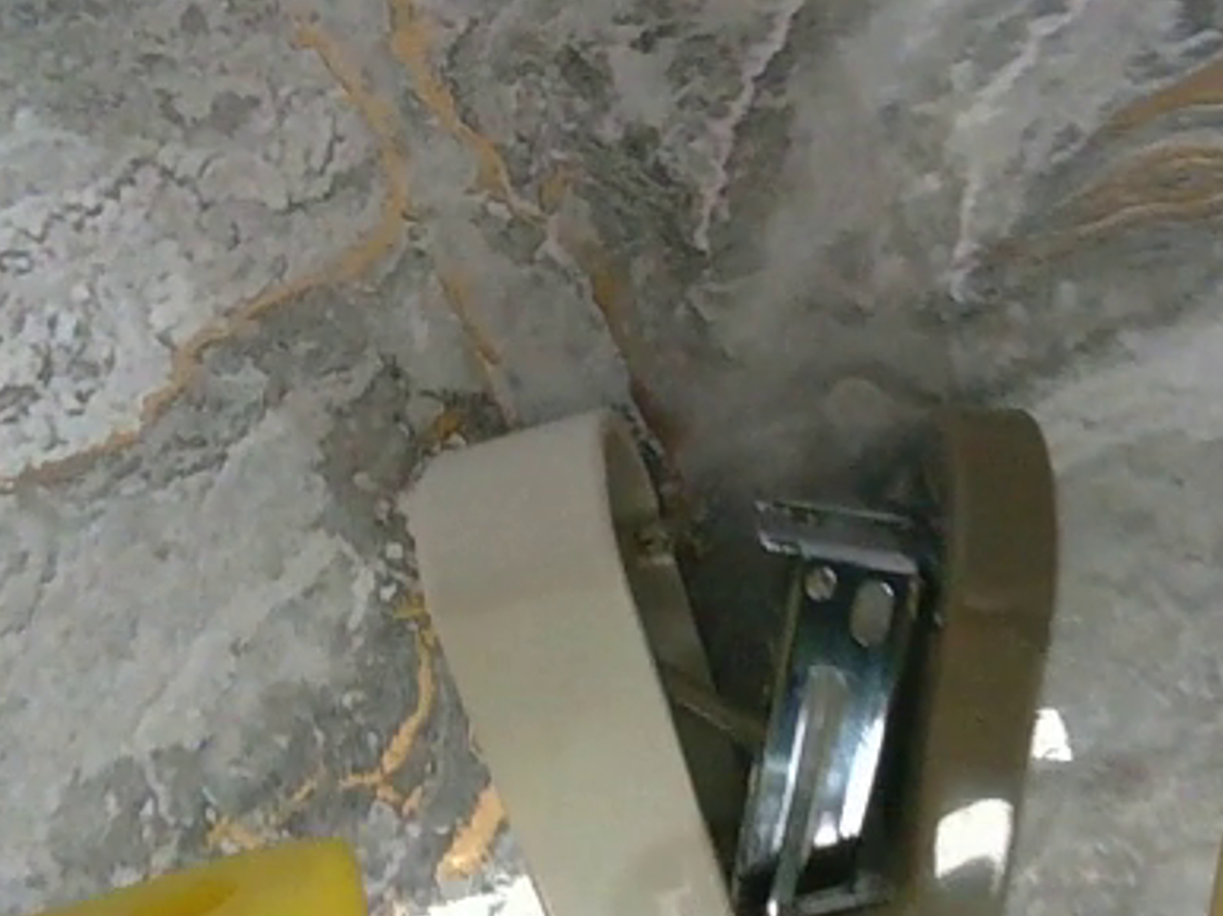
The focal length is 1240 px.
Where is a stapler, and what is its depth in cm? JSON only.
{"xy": [768, 876], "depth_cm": 10.3}
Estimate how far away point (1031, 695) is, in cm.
9.6
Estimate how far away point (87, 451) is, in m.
0.11
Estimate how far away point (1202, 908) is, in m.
0.13
